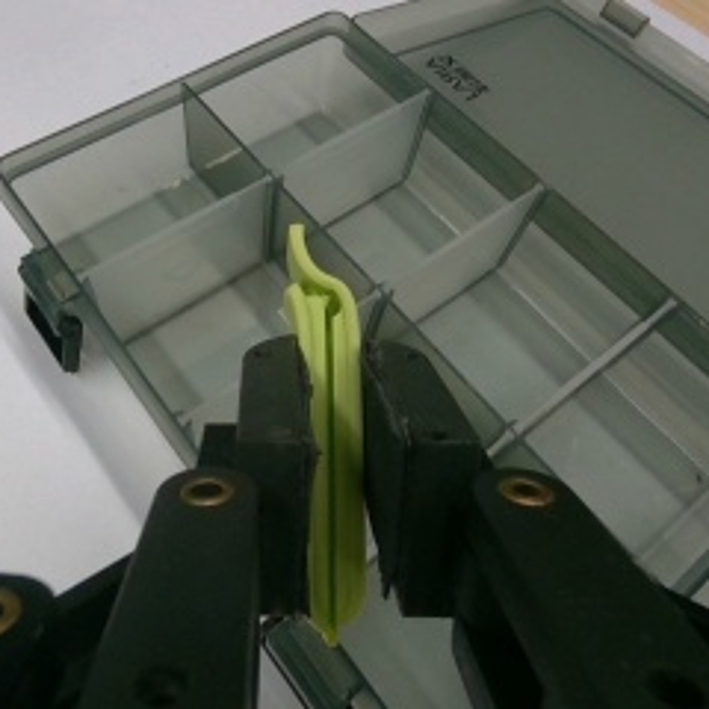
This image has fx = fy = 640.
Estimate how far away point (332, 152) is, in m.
0.196
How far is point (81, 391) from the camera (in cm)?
19.6
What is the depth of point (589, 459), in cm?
19.1
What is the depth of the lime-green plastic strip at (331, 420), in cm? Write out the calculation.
Real size: about 4.8 cm
Edges: (319, 268), (347, 621)
Apparent size = sqrt((347 - 319)^2 + (621 - 268)^2) = 354 px
Depth = focal length * real size / apparent size = 640 * 4.8 / 354 = 8.7 cm
